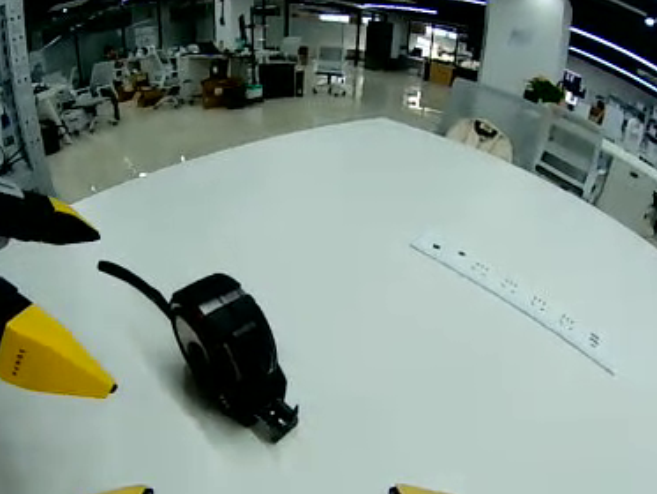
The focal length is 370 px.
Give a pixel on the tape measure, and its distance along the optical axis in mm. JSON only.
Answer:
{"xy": [226, 343], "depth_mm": 208}

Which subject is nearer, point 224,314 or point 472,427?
point 224,314

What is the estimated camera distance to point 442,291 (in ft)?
1.255

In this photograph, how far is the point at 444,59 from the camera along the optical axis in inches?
212.80

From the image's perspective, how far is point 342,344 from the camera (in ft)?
0.999

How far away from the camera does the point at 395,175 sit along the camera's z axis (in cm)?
65.6

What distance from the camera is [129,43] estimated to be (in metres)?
4.741

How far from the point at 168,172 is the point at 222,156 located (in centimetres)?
11.5

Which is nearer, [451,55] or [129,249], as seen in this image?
[129,249]

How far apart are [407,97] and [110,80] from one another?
408.3 cm

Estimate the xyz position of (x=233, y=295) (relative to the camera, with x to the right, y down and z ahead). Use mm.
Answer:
(-59, 30, 225)

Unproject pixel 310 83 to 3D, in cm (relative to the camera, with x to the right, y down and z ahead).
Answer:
(-19.0, -245.5, 521.1)

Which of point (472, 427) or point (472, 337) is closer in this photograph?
point (472, 427)

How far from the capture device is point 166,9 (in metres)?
4.913

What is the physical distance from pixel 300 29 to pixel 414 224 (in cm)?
600.3

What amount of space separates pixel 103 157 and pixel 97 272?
3.237 metres

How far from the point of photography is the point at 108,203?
50.0 centimetres

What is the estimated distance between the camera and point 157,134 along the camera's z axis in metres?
3.429
